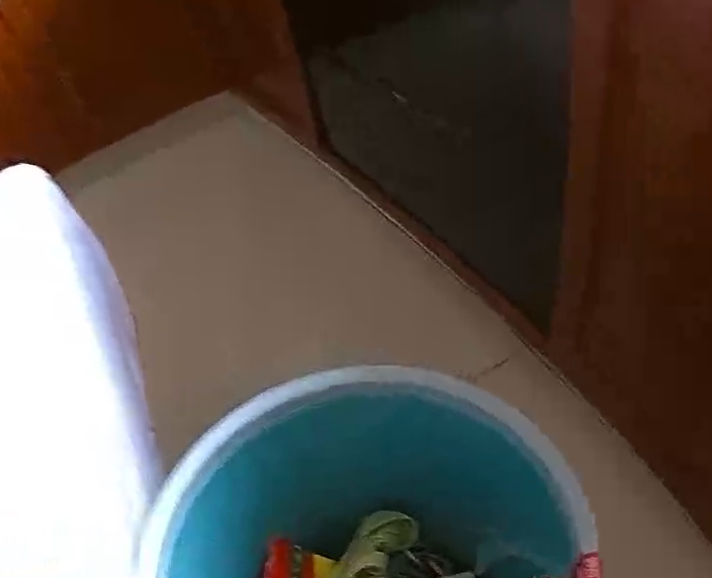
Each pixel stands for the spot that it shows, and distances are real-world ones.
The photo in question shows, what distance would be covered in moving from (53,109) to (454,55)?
3.444ft

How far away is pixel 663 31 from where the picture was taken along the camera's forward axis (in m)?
0.375

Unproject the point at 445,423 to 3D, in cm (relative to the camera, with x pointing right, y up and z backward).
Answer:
(5.2, -7.5, -34.1)

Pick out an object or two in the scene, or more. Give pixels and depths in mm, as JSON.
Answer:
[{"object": "teal bin", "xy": [184, 576], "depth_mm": 297}, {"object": "table", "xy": [45, 398], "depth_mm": 297}]

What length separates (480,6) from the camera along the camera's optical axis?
549 mm

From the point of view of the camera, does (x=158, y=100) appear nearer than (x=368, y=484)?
No

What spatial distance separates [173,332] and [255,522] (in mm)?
688

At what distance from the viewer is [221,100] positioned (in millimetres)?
1527

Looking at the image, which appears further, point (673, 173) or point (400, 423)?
point (673, 173)

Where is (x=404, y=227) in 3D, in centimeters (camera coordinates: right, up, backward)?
(8.2, 10.4, -101.5)

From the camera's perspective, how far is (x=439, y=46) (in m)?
0.653

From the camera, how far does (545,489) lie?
0.292m

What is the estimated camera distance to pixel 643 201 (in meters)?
0.490

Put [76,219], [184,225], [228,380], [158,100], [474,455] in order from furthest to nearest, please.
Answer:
[158,100] > [184,225] > [228,380] > [76,219] > [474,455]

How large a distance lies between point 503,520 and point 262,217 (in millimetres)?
908

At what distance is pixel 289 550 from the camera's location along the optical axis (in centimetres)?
39.6

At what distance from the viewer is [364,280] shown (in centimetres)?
100.8

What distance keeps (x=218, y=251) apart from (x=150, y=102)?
1.808 feet
